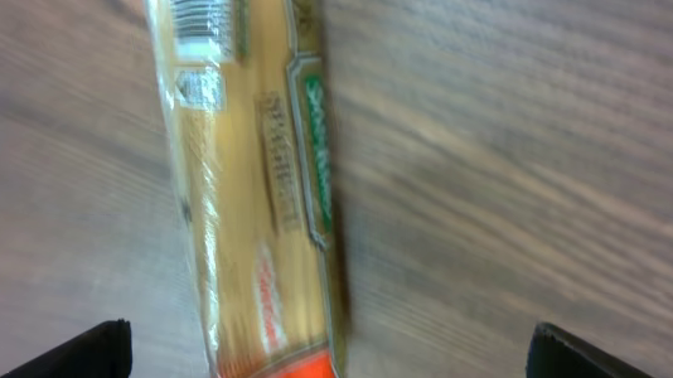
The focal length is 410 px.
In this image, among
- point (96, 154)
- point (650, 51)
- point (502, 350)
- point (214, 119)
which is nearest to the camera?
point (214, 119)

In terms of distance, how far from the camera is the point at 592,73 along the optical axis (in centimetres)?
18.1

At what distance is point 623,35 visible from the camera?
17.5 centimetres

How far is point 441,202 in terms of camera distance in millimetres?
202

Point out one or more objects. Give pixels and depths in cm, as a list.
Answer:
- packet (250,197): 14.3 cm

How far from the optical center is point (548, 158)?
0.634 feet

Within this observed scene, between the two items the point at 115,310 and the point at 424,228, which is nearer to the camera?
the point at 424,228

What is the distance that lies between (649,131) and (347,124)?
0.14 metres

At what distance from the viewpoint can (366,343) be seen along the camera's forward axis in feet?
0.76

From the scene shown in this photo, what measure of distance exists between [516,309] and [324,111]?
146 millimetres

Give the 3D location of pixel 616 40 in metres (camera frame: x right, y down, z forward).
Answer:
(0.119, -0.063, 0.176)

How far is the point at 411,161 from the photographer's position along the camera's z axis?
0.20 meters

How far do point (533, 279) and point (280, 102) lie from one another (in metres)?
0.16

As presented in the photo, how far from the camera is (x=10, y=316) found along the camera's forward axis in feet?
0.78

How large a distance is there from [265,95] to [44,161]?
14.2cm

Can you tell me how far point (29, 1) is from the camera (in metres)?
0.18

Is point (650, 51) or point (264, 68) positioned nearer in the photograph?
point (264, 68)

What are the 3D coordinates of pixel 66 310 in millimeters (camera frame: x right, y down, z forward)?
(-159, 72, 234)
